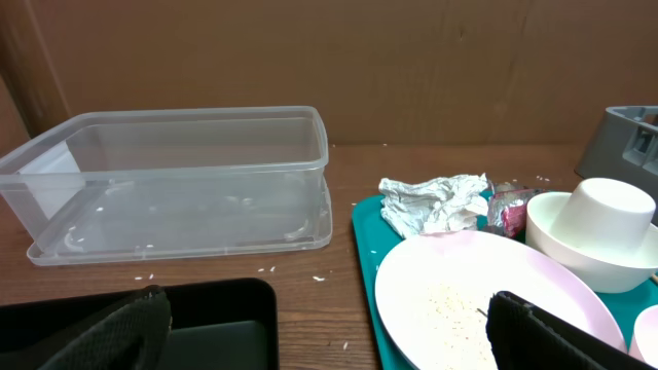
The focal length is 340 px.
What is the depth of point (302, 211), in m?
0.35
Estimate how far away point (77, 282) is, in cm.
32.0
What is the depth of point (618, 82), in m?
0.58
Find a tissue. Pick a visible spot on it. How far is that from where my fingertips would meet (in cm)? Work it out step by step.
Where the fingertips would meet: pixel (326, 304), depth ~ 9.5 cm
Tissue: pixel (437, 206), depth ~ 36.3 cm
Forward = object depth - fingertip depth = 36.3 - 9.5 = 26.8 cm
Right of the fingertips ~ 11.8 cm
Down from the fingertips ~ -1.2 cm
Distance = sqrt(forward**2 + right**2 + down**2) = sqrt(26.8**2 + 11.8**2 + (-1.2)**2) = 29.3 cm
